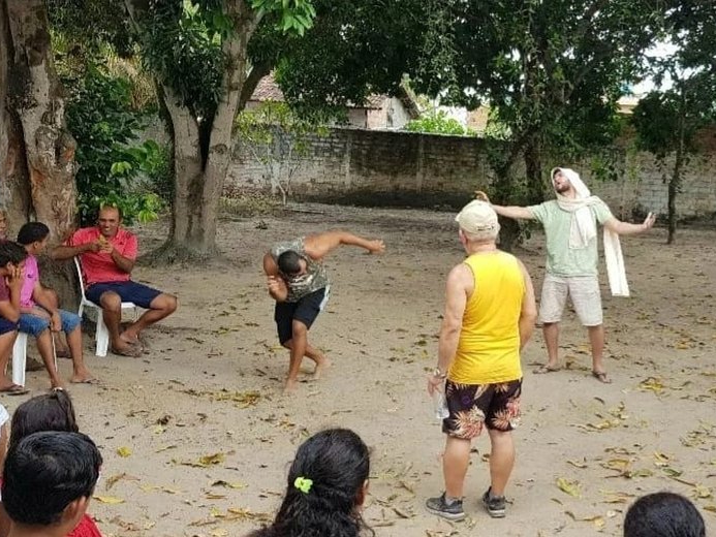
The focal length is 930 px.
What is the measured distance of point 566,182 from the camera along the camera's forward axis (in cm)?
712

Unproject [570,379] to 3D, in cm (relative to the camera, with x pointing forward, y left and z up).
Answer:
(742, -169, -88)

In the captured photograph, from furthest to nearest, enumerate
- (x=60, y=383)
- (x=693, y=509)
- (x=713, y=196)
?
(x=713, y=196) > (x=60, y=383) > (x=693, y=509)

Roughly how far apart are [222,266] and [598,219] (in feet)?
21.1

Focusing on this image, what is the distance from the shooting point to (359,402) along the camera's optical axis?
6.77 meters

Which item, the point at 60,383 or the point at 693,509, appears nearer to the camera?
the point at 693,509

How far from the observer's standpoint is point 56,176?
730 centimetres

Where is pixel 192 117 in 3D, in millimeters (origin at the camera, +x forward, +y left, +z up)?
(12160, 2150, 1969)

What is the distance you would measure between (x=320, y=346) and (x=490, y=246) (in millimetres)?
3878

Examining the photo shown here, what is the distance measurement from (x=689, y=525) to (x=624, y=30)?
444 inches

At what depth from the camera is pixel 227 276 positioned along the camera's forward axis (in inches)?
465

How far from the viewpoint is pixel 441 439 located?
606 cm

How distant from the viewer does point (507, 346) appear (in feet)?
15.4

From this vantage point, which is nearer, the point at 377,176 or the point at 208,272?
the point at 208,272

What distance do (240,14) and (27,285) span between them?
5965mm

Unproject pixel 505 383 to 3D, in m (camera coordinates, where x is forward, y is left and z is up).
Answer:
(4.69, -0.74, -0.58)

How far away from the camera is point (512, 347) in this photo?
473 cm

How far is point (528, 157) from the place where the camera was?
13.9 meters

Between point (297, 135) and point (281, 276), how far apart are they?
16086 millimetres

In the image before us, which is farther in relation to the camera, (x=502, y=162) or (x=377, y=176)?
(x=377, y=176)

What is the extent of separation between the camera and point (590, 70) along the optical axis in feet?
45.4

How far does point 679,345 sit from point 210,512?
548 cm

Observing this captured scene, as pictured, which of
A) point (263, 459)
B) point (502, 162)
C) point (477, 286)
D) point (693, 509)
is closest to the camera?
point (693, 509)
